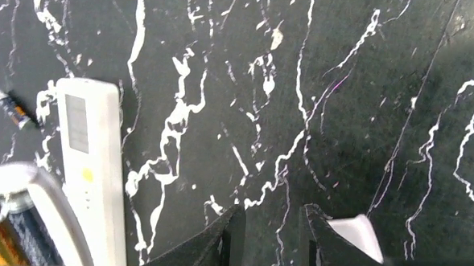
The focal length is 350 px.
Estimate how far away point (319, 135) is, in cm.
16.6
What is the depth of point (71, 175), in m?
0.238
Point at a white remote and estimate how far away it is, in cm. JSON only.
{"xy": [87, 96], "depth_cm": 21.2}
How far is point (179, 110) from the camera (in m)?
0.204
